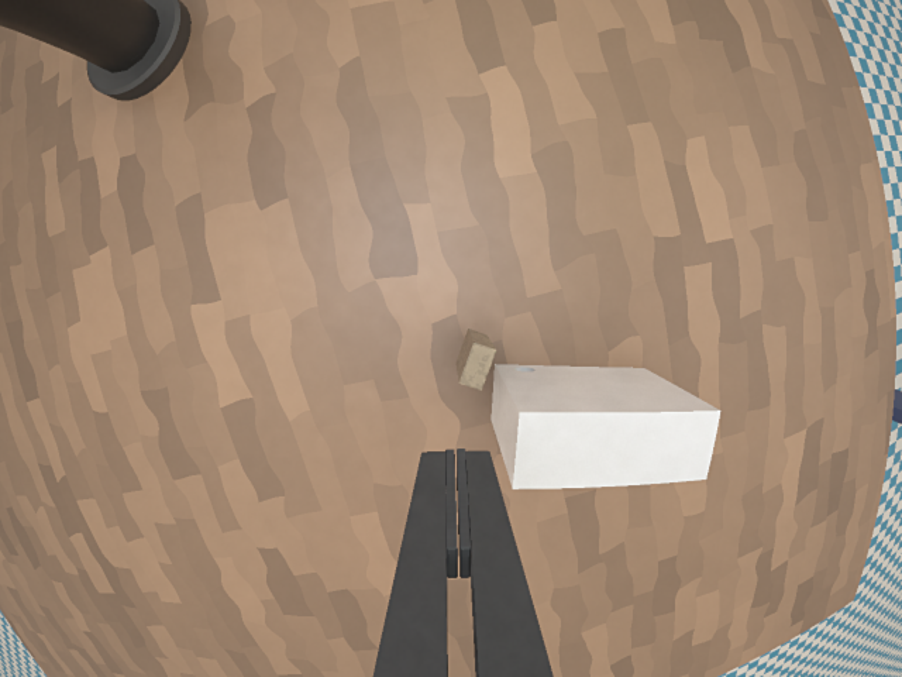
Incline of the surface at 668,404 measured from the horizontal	90 deg
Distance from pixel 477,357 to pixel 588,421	0.067 m
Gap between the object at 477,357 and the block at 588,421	0.011 m
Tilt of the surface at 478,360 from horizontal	1 deg
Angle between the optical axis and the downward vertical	9 deg
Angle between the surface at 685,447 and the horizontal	0 deg
